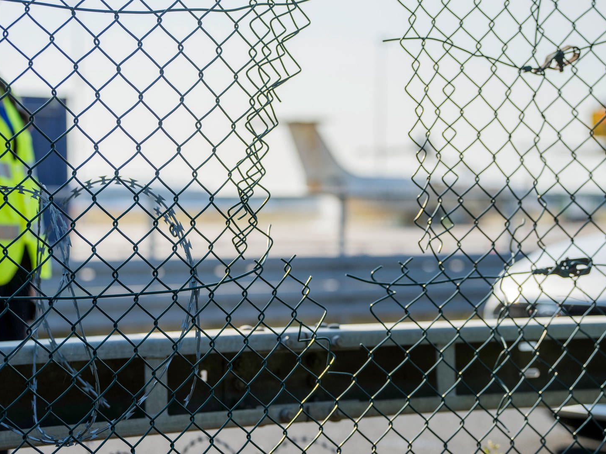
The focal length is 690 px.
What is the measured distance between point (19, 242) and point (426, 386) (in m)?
1.68

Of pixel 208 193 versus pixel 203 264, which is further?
pixel 203 264

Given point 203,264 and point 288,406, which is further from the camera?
point 203,264

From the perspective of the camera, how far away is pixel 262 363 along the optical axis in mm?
2257

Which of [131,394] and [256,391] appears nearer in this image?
[131,394]

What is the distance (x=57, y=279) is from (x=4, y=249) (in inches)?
222

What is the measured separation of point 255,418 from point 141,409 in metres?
0.44

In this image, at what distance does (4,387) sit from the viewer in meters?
1.99

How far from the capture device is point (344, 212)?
8501 mm

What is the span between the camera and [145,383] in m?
2.13

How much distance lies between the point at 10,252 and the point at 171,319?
4.44 meters

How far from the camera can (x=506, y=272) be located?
7.93ft

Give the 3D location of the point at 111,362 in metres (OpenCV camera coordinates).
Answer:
(-0.60, 0.42, 2.15)

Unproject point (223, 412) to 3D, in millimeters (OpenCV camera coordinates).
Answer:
(-255, 597, 2227)

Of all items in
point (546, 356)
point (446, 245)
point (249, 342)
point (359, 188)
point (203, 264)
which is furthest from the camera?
point (359, 188)

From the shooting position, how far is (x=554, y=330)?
8.52 ft

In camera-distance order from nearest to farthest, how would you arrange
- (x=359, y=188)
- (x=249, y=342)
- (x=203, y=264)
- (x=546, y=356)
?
(x=249, y=342), (x=546, y=356), (x=203, y=264), (x=359, y=188)

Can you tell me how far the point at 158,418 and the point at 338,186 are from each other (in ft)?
103

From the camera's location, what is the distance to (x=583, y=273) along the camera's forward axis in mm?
2468

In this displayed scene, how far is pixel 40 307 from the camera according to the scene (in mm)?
1933

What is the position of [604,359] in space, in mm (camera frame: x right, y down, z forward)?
(1186, 521, 2764)

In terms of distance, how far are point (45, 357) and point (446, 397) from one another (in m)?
1.36

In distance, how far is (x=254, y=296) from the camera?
7438 millimetres
